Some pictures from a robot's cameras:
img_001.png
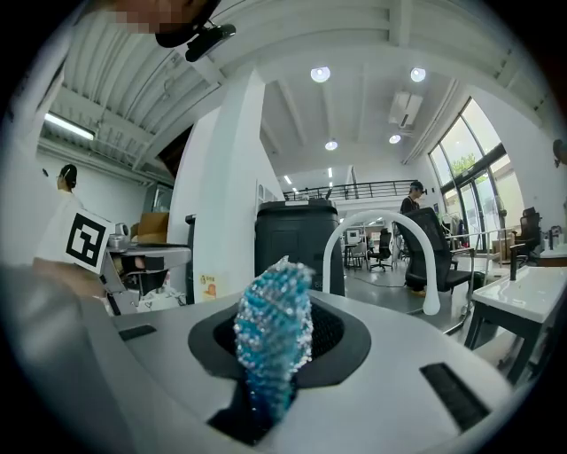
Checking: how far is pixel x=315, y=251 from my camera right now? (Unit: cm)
72.8 cm.
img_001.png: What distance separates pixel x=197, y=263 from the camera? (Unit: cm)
54.7 cm.
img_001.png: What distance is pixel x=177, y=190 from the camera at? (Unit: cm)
112.9 cm.
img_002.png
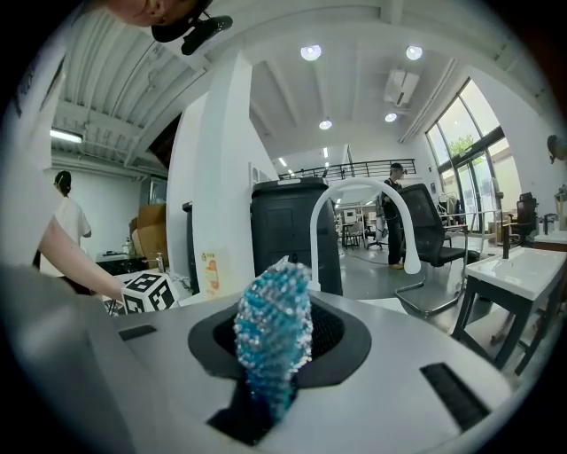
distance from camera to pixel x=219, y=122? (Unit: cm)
56.2 cm.
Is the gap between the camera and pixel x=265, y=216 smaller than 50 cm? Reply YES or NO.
NO.
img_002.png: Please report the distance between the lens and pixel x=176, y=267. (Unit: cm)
109.1 cm.
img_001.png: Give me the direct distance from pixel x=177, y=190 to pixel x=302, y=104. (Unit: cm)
502.1 cm.
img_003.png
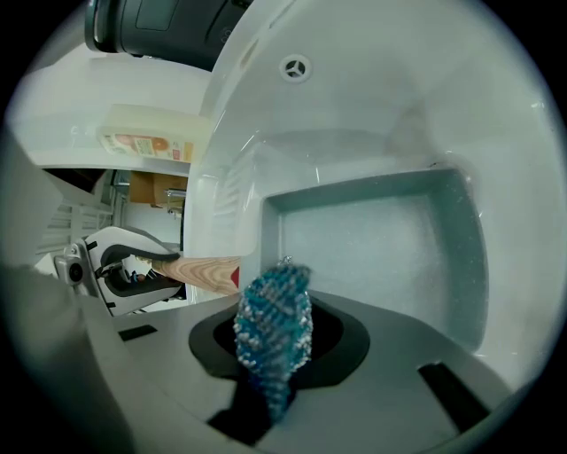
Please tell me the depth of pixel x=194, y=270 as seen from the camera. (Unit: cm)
12.9 cm.
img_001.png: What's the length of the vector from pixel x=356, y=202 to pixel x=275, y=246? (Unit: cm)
474.8 cm.
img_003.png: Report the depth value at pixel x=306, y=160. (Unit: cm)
15.6 cm.
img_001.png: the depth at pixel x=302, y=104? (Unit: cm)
373.6 cm.
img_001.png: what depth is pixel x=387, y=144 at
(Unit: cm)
427.9 cm.
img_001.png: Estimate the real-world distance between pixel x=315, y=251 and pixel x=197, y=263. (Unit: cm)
61.2 cm.
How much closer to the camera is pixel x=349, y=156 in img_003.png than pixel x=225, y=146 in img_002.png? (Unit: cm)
43.6 cm.
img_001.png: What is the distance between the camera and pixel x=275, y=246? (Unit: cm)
76.1 cm.
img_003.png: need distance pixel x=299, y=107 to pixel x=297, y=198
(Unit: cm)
9.0 cm.
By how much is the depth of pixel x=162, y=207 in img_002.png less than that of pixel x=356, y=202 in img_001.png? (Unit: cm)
341.2 cm.
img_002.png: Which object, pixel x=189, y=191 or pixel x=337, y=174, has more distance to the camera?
Pixel x=337, y=174.
